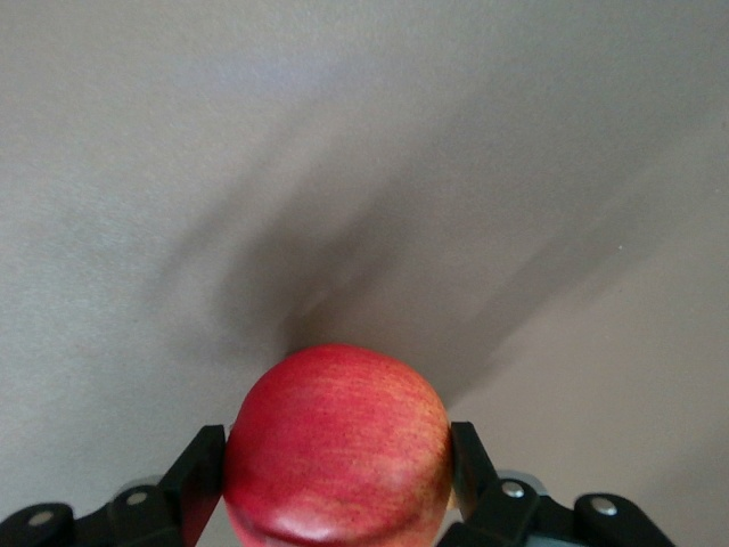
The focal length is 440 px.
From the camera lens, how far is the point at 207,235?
0.502 feet

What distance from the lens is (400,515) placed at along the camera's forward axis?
122mm

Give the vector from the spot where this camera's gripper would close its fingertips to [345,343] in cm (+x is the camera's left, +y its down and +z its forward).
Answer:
(-0.2, -3.3, 1.2)

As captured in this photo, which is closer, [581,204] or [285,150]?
[285,150]

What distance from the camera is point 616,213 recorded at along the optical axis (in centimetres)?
17.2

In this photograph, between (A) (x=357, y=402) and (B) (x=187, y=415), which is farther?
(B) (x=187, y=415)

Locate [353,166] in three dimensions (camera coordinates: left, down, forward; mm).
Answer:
(5, -37, 152)

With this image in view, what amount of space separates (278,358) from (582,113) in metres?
0.144

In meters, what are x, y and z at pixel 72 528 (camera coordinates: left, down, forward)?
(0.069, 0.059, 0.102)

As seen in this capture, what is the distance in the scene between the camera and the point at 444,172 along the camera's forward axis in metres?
0.157

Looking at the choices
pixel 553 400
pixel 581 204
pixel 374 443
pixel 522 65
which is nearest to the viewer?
pixel 374 443

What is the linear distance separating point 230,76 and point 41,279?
94 millimetres

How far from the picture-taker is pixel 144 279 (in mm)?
154

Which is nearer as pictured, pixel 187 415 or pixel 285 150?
pixel 285 150

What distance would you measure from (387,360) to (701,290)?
5.75 inches

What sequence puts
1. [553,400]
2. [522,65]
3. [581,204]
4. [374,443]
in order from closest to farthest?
[374,443] < [522,65] < [581,204] < [553,400]

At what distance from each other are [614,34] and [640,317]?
0.379 feet

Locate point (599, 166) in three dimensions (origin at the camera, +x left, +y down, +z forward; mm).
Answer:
(-87, -41, 164)

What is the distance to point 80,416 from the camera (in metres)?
0.169

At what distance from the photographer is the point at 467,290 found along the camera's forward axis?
176 mm

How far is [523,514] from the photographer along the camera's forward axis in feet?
0.322

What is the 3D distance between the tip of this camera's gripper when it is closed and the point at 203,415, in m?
0.057

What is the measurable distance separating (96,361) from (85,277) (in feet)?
0.109

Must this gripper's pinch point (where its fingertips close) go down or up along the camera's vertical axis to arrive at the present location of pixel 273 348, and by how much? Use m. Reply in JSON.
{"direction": "up", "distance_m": 0.031}

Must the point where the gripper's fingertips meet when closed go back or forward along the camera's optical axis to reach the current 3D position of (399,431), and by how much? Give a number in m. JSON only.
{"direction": "back", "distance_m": 0.033}

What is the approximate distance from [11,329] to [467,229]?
0.546ft

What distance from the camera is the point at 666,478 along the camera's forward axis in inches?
9.22
